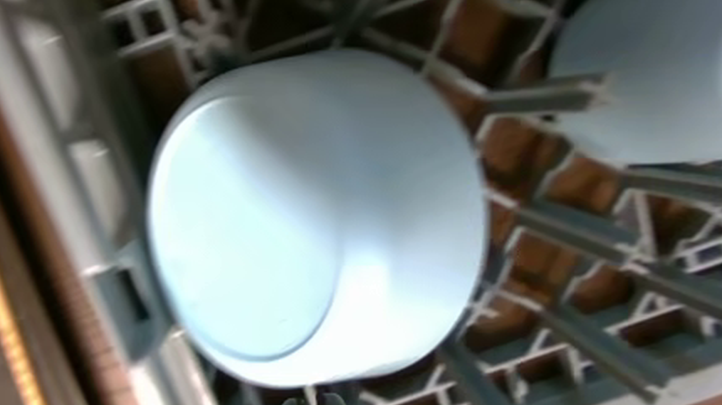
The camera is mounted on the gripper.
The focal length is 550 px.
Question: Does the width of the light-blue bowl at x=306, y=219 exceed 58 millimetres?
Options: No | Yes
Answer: Yes

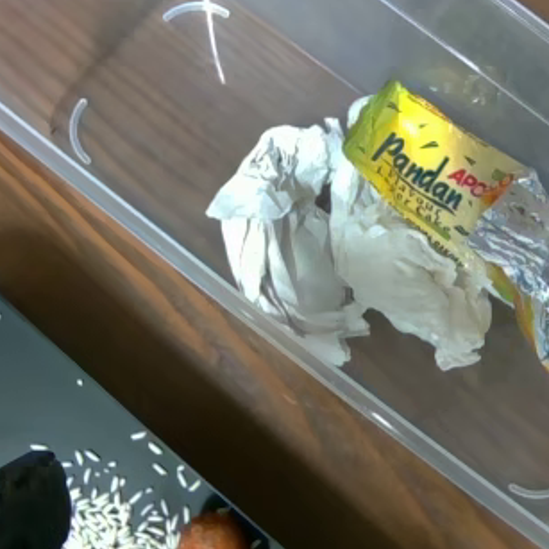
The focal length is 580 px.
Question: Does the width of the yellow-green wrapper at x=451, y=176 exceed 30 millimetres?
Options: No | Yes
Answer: Yes

